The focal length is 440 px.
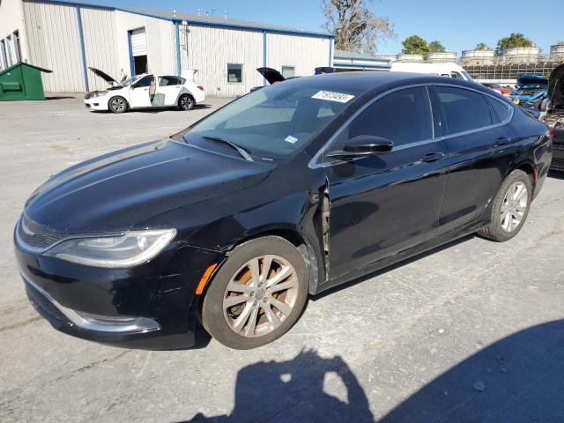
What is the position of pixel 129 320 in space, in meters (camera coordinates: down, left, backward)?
(0.57, 0.79, -2.29)

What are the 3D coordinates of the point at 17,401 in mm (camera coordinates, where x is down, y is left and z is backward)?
(967, 1348, -2242)

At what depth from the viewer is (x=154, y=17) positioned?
26172 millimetres

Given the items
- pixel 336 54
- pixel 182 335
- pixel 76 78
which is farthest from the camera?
pixel 336 54

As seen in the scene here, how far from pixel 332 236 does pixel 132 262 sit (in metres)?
1.26

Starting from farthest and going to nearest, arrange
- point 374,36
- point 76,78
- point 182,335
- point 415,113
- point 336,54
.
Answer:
1. point 374,36
2. point 336,54
3. point 76,78
4. point 415,113
5. point 182,335

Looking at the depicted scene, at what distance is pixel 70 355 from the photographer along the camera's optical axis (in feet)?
8.55

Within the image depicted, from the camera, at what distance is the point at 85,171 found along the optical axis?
3.16 m

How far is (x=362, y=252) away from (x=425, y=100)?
135 centimetres

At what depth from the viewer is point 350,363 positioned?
8.50 feet

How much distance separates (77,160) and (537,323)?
290 inches

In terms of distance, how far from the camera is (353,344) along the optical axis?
277 cm

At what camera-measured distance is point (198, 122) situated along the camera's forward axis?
4.04 m

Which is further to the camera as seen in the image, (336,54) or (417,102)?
(336,54)

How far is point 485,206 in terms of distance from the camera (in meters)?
4.05

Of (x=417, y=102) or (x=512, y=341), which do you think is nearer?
(x=512, y=341)

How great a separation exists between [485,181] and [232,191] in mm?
2518

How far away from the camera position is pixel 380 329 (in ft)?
9.64

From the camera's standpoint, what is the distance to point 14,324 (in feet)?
9.50

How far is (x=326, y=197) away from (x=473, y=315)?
1.40 metres

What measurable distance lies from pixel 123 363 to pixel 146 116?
14609mm

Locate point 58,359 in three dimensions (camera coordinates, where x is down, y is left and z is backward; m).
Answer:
(0.86, 1.31, -2.57)

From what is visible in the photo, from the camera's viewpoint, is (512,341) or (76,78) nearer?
(512,341)
